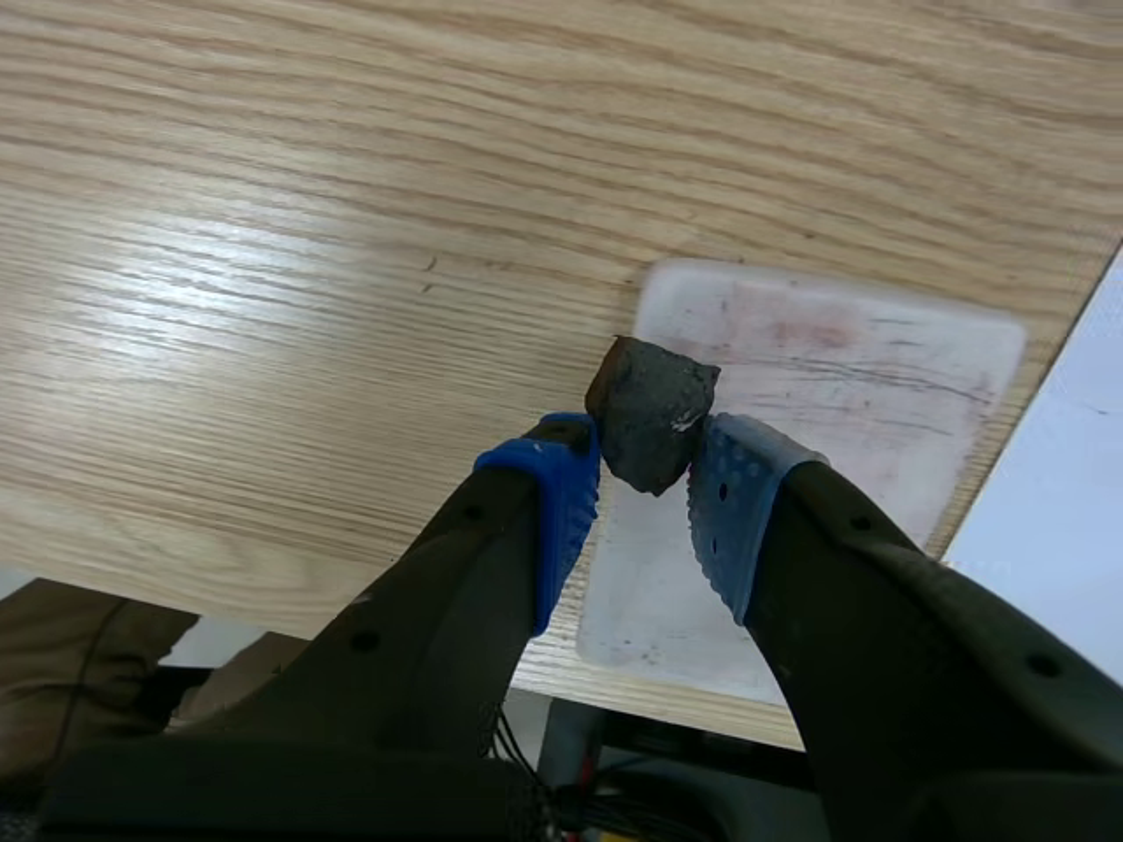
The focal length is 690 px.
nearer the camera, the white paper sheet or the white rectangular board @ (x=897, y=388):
white rectangular board
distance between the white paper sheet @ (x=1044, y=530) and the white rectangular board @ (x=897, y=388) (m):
0.055
